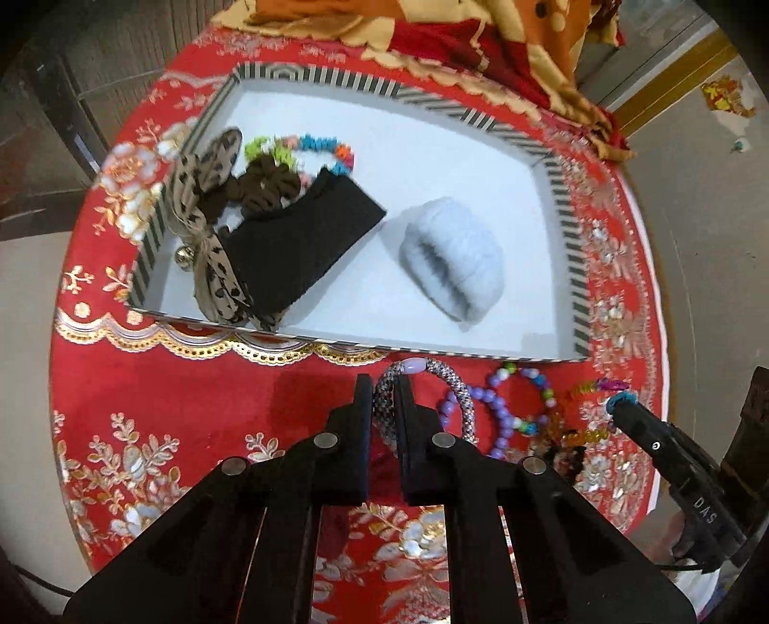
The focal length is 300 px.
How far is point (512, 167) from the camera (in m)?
0.27
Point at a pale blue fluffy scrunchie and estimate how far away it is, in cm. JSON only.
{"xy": [454, 256], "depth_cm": 16.9}
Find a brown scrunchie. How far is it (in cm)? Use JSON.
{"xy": [267, 185], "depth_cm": 17.0}
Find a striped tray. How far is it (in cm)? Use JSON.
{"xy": [574, 268], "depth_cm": 22.5}
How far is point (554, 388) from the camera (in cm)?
22.8
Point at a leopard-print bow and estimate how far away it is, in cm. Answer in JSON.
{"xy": [187, 186], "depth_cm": 13.6}
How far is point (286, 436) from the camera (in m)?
0.16
